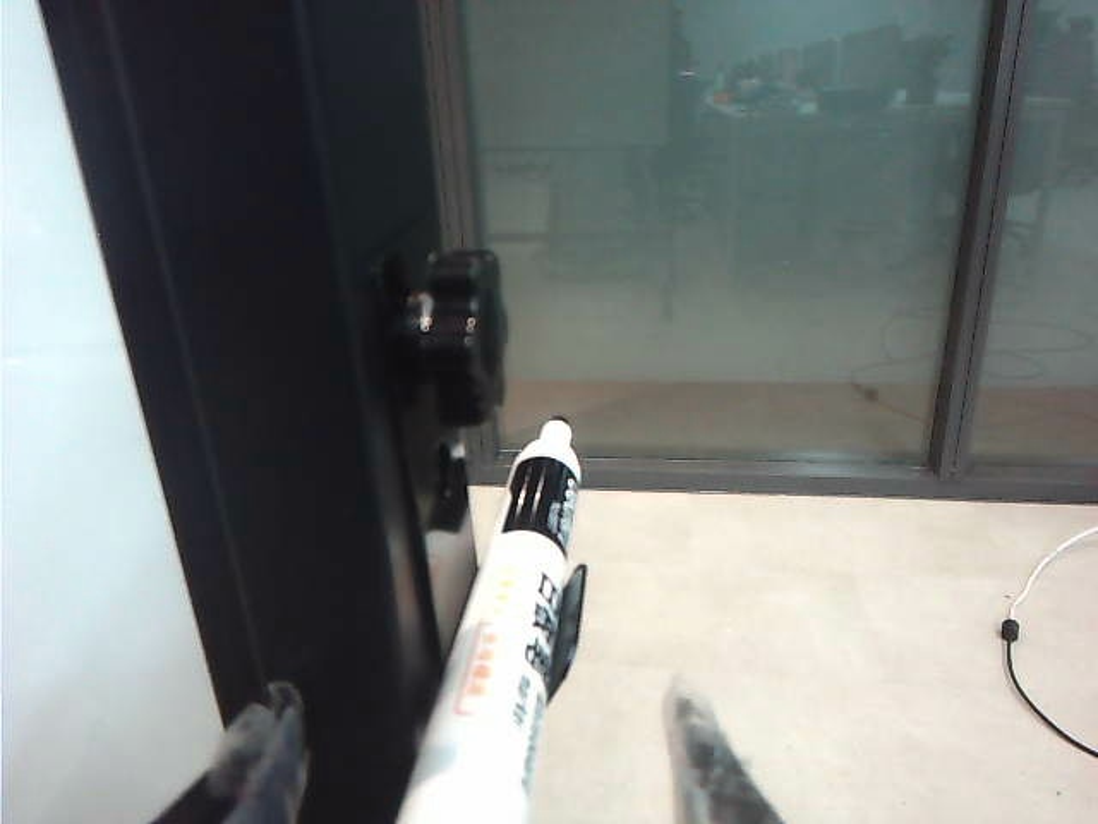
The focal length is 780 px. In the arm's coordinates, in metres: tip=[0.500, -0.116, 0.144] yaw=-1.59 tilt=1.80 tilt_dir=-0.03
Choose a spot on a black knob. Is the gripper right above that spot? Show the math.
Black knob: pixel (455, 318)
Spot straight below the gripper: (485, 713)
Error right in the picture ≈ -0.001 m
Error up in the picture ≈ 0.006 m
Picture right, in the arm's axes = (cos(yaw), sin(yaw)) = (cos(-1.59), sin(-1.59)) = (-0.019, -1.000)
Picture up, in the arm's axes = (-sin(yaw), cos(yaw)) = (1.000, -0.019)
Move = error right × picture right + error up × picture up = -0.001 × (-0.019, -1.000) + 0.006 × (1.000, -0.019) = (0.006, 0.001) m
Target = tip + move = (0.500, -0.116) + (0.006, 0.001) = (0.506, -0.115) m
Length of the move = √(0.006² + 0.001²) = 0.006 m
Lined up (within 0.02 m)? 0.006 < 0.02, so yes
